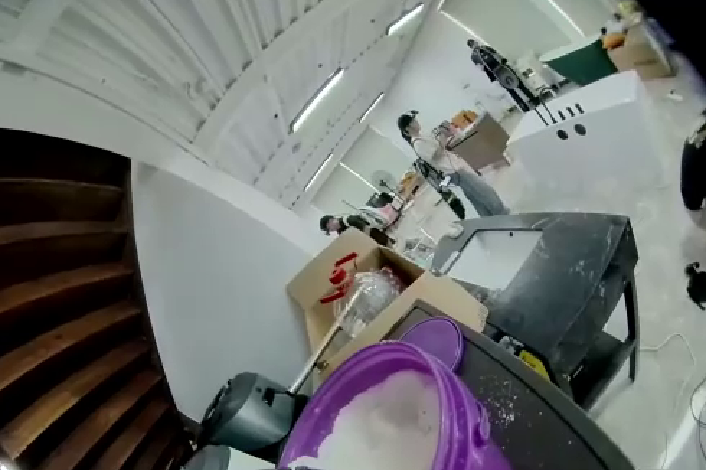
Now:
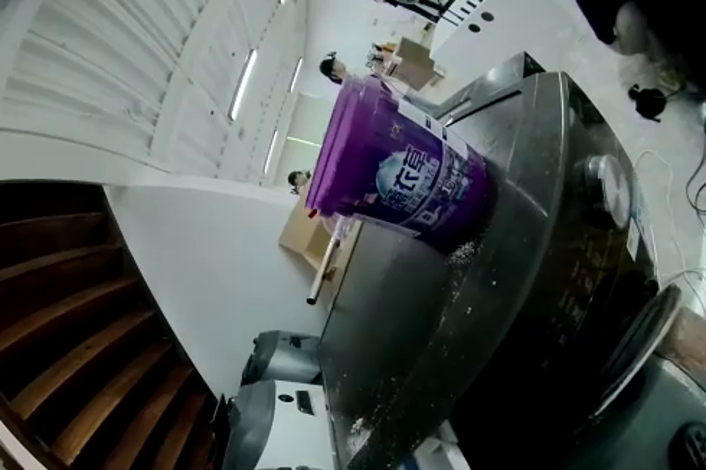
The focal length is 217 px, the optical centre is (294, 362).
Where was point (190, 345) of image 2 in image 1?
[167, 354]
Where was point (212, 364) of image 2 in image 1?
[183, 379]
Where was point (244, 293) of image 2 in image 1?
[236, 324]
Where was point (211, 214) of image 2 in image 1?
[229, 233]
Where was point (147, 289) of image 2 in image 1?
[140, 284]
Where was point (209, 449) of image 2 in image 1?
[156, 461]
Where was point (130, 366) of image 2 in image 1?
[98, 363]
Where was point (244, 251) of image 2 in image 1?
[249, 284]
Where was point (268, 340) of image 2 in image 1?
[243, 386]
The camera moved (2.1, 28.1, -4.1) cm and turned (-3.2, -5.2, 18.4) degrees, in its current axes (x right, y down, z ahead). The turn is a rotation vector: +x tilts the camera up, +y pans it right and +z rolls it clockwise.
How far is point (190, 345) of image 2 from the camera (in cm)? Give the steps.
In image 1: (167, 354)
Lens distortion: too large to triangulate
Depth ≈ 169.8 cm
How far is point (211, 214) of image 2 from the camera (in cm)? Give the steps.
In image 1: (229, 233)
Lens distortion: too large to triangulate
Depth ≈ 126.6 cm
